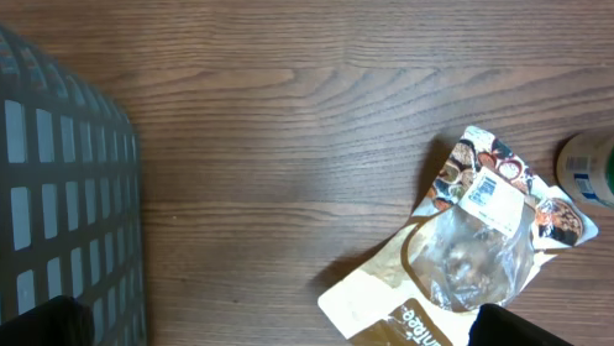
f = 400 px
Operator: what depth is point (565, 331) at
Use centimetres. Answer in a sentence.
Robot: The depth at point (565, 331) is 38.6 centimetres.
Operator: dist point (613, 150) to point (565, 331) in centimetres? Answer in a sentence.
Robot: The actual distance between point (613, 150) and point (565, 331) is close to 18.0 centimetres.
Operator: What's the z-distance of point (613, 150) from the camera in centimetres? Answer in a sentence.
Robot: The camera's distance to point (613, 150) comes out to 31.4 centimetres.
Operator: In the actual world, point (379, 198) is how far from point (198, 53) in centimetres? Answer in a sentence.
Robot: distance from point (379, 198) to point (198, 53) is roughly 21.5 centimetres
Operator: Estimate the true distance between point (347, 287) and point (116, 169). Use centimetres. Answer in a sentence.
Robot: distance from point (347, 287) to point (116, 169) is roughly 20.2 centimetres
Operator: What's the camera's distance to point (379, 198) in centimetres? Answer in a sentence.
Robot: Relative to the camera, point (379, 198) sits at a depth of 37.7 centimetres.
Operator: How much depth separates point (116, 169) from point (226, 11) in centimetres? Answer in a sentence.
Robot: The extra depth of point (226, 11) over point (116, 169) is 8.6 centimetres.
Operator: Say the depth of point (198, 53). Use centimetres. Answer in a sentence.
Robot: From the lens, point (198, 53) is about 36.8 centimetres away.
